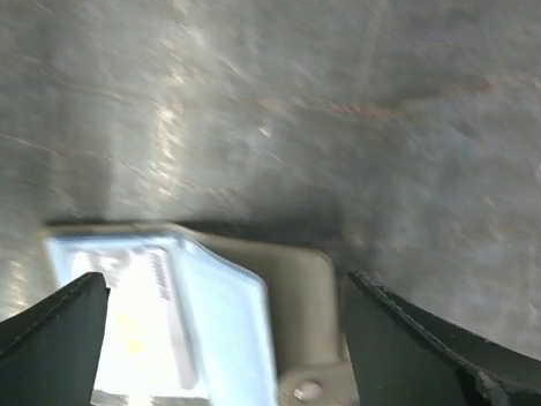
1. Tell me if pixel x=436, y=399 is farther away than pixel x=166, y=389. (yes/no)
No.
2. Pixel x=533, y=333 is how far from the camera, in millimeters?
217
3. How far from pixel x=228, y=55 is pixel x=436, y=399, in millimeters?
153
4. how far is pixel x=300, y=329 from pixel x=533, y=333 in real life
(Unit: millimeters)
98
5. As seen in the photo, which lies farther from the camera: pixel x=91, y=168 or pixel x=228, y=55?
pixel x=91, y=168
6. How far away does pixel x=300, y=329 sit from the point where this was shot, in millimeters?
221
7. How far does pixel x=31, y=216 lie from the point of view of this shot, in millimeters?
248
8. Calculate the distance from pixel x=166, y=389 to pixel x=91, y=168. (Unit: millimeters)
131
